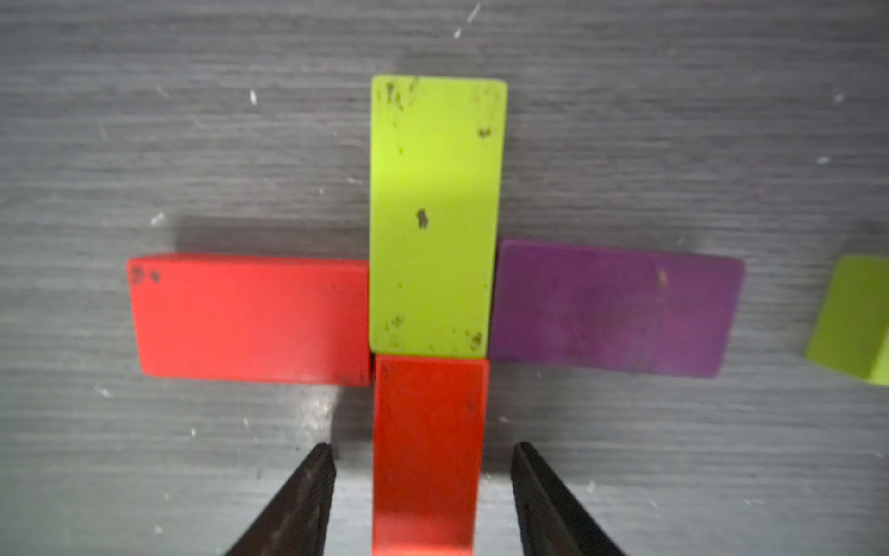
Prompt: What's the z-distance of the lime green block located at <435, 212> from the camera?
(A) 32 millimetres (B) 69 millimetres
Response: (B)

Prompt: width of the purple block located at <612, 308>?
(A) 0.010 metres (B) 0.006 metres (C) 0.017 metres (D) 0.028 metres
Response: (D)

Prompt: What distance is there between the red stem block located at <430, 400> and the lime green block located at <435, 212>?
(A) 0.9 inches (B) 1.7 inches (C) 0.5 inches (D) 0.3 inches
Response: (B)

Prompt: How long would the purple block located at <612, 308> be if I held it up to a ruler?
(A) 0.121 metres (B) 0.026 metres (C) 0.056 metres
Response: (C)

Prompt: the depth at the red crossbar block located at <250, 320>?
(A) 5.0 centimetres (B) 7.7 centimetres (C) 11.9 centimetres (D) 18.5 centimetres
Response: (B)

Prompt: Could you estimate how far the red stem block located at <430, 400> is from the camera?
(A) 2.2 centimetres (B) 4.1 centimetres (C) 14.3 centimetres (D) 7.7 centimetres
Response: (D)

